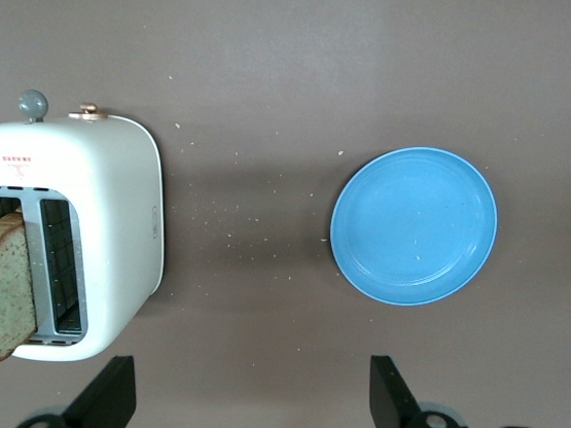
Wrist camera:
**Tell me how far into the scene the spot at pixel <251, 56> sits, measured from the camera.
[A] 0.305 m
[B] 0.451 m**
B

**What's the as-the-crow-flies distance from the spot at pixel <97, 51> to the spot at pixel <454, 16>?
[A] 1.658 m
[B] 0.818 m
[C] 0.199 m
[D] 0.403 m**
D

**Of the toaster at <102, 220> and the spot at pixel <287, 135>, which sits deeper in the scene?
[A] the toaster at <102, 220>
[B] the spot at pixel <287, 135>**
B

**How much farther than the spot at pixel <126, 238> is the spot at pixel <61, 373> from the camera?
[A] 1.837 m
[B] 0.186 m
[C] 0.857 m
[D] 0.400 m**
B

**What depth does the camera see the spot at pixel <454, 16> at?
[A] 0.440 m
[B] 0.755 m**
A

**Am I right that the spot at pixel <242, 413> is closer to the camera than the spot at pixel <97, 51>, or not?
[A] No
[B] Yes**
A

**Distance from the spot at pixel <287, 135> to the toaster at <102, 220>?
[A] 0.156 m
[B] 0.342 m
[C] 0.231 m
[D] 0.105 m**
C

